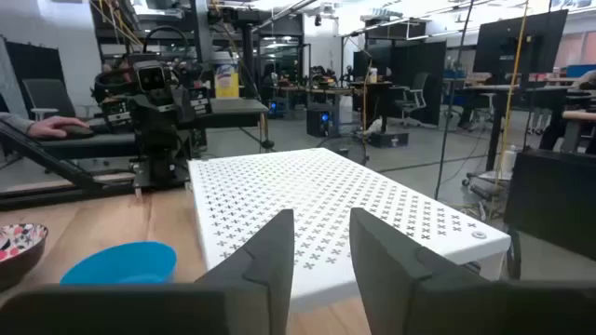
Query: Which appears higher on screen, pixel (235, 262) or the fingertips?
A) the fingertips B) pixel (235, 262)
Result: A) the fingertips
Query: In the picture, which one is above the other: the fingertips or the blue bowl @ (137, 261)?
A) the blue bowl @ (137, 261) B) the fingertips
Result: B) the fingertips
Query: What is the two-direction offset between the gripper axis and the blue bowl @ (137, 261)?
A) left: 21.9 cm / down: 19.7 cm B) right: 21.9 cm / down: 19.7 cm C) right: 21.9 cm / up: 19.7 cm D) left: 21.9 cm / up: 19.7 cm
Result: A) left: 21.9 cm / down: 19.7 cm
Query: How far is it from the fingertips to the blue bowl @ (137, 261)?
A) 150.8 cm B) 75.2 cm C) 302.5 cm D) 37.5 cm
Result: D) 37.5 cm
